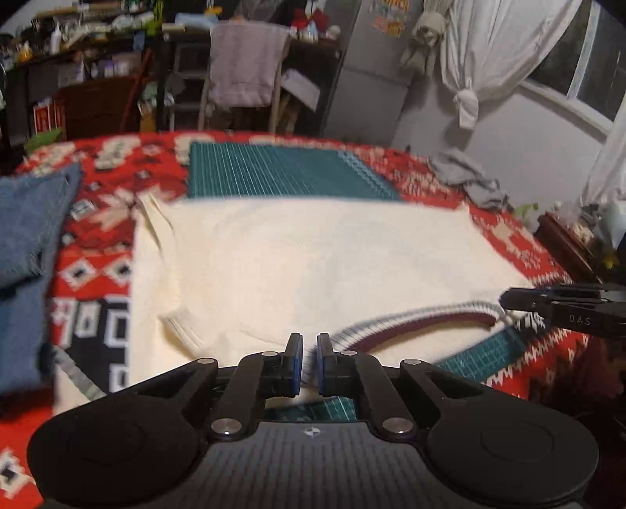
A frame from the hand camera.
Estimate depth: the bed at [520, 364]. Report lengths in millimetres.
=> About 230mm
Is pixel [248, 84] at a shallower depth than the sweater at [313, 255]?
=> No
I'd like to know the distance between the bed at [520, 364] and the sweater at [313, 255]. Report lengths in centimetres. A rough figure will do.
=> About 24cm
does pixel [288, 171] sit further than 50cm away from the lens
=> No
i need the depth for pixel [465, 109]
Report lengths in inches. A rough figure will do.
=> About 46in
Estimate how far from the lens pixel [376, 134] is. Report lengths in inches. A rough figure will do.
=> About 68in
